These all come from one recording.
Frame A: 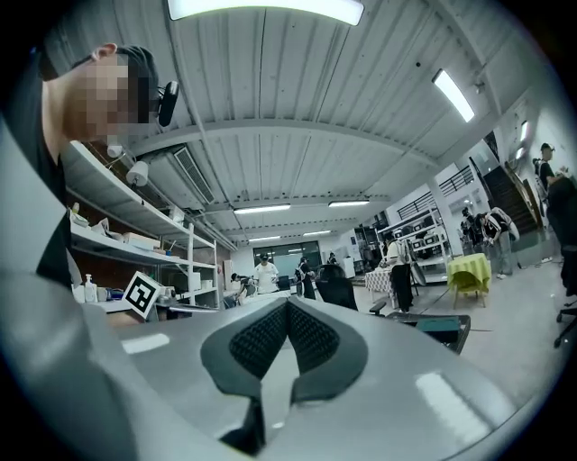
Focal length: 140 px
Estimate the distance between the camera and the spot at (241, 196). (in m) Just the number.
2.94
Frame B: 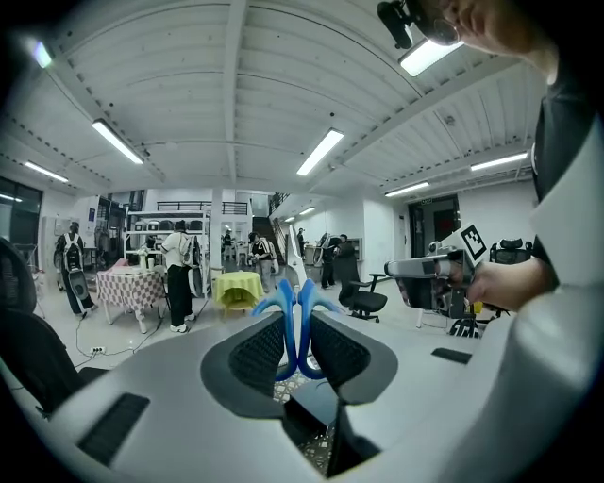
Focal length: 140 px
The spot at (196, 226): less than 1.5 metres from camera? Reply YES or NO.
NO
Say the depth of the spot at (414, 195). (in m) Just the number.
3.74
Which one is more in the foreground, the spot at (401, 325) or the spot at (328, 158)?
spot at (401, 325)
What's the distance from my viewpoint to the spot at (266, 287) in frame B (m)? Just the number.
3.24
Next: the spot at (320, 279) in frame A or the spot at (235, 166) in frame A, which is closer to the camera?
spot at (320, 279) in frame A
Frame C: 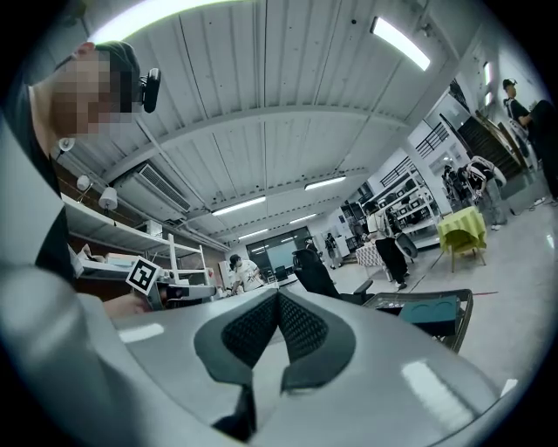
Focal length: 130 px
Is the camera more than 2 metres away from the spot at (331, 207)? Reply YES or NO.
YES
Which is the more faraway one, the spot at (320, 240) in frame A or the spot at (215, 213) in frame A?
spot at (320, 240) in frame A
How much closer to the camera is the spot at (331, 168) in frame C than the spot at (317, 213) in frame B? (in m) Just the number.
2.05
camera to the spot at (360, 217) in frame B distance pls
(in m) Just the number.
3.86
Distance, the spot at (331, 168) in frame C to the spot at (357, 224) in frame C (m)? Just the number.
2.97
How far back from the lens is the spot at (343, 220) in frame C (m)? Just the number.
5.17
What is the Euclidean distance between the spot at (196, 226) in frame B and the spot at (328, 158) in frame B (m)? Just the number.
3.15
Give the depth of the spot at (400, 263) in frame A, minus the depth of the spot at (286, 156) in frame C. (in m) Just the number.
-0.52
